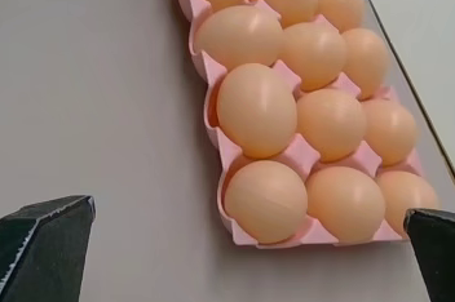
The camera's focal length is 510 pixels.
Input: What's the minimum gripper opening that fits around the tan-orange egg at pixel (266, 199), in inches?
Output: approx. 1.4 inches
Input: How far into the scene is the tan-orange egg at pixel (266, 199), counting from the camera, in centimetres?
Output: approx. 22.0 centimetres
